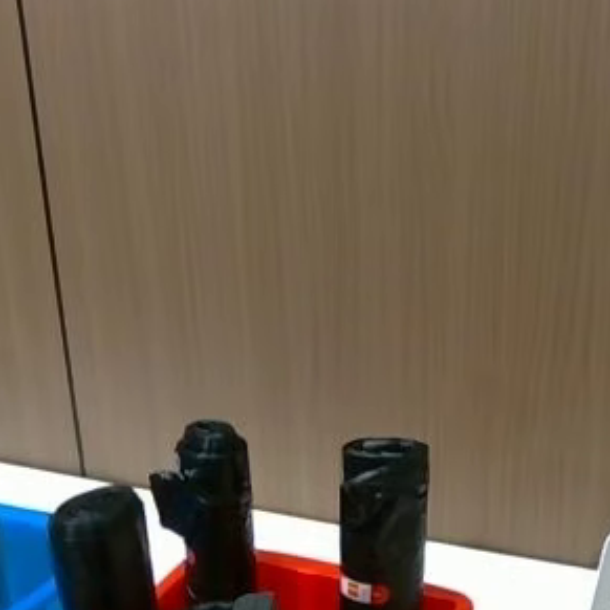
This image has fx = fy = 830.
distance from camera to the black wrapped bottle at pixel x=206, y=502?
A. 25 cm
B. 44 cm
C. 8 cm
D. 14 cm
B. 44 cm
